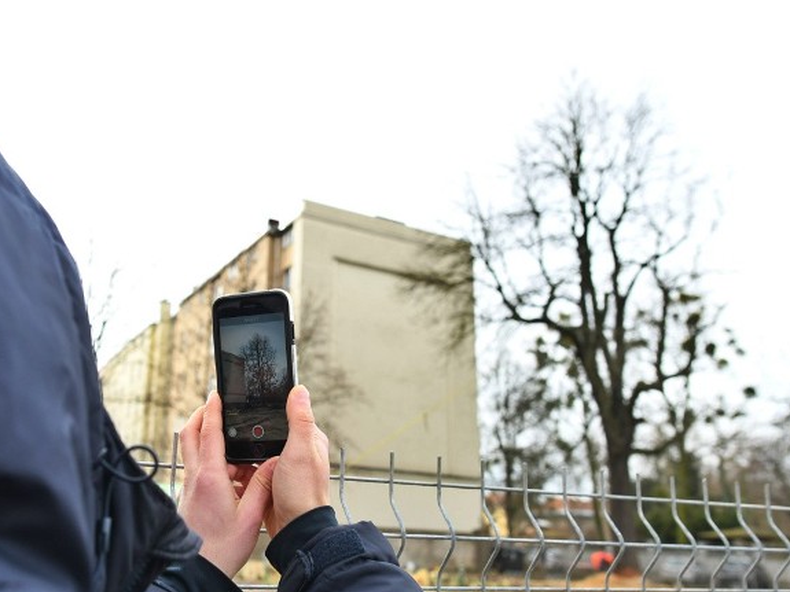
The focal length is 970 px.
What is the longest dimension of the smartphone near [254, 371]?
14.0 cm
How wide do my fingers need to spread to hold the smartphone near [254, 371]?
6.6 cm
